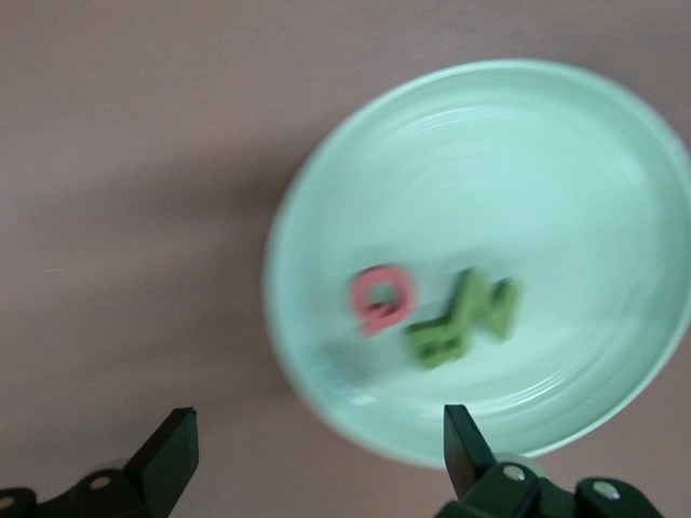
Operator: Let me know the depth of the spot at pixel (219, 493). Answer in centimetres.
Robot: It's 25.6 cm away.
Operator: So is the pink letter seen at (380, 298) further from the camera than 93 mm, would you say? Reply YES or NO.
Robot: YES
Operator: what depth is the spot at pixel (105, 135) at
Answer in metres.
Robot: 0.193 m from the camera.
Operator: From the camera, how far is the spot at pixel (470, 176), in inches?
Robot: The depth is 7.7 in.
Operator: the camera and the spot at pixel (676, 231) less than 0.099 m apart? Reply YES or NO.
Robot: NO
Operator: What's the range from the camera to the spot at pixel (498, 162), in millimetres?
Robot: The camera is 194 mm from the spot at pixel (498, 162).
